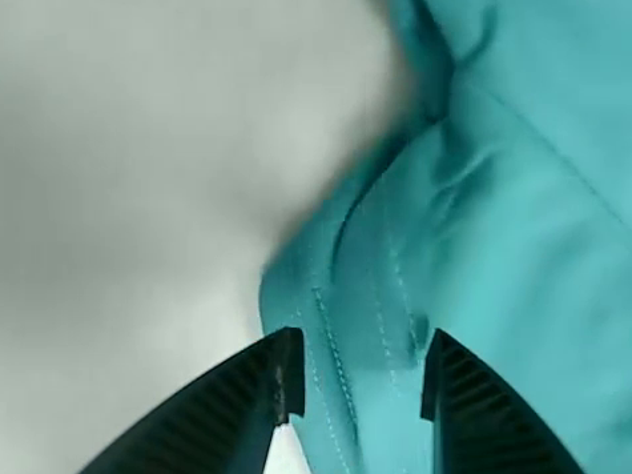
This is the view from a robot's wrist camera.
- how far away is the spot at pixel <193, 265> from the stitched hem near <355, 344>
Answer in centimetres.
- Between the stitched hem near <355, 344> and the spot at pixel <193, 265>, the distance is 4.2 centimetres.
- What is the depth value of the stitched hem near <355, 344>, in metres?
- Relative to the camera, the stitched hem near <355, 344> sits at a depth of 0.139 metres.
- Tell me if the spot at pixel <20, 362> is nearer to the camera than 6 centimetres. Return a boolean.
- false
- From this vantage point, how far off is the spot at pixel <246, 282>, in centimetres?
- The z-distance from the camera to the spot at pixel <246, 282> is 13.9 centimetres.
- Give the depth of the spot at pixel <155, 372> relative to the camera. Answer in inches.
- The z-distance from the camera to the spot at pixel <155, 372> is 5.7 inches.
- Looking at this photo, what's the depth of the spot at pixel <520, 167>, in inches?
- The spot at pixel <520, 167> has a depth from the camera of 5.3 inches.
